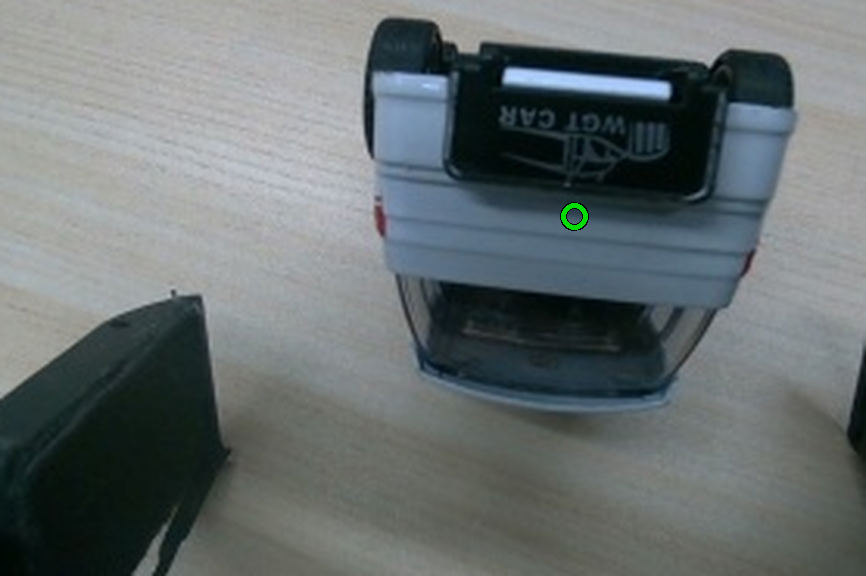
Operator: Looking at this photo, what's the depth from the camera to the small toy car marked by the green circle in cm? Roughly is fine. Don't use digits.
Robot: Six centimetres
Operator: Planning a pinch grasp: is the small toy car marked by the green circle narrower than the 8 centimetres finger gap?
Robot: Yep
